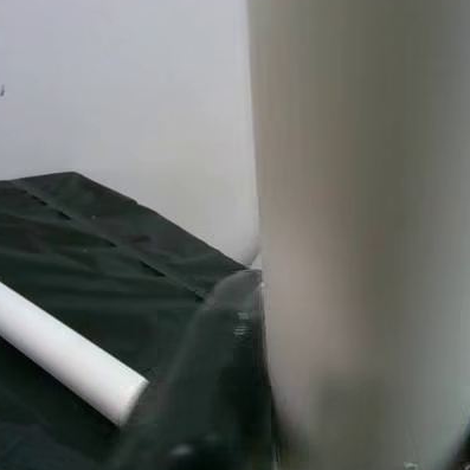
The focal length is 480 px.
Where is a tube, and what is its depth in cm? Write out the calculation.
Position in the image: (110, 386)
Edge pixels: (15, 346), (42, 309)
Size in the image = sqrt((42 - 15)^2 + (346 - 309)^2) = 46 px
Actual size ≈ 3.3 cm
Distance from the camera = focal length * actual size / size in the image = 480 * 3.3 / 46 = 34.4 cm
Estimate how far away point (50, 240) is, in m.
0.484
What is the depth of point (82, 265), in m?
0.474
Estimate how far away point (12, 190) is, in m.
0.532
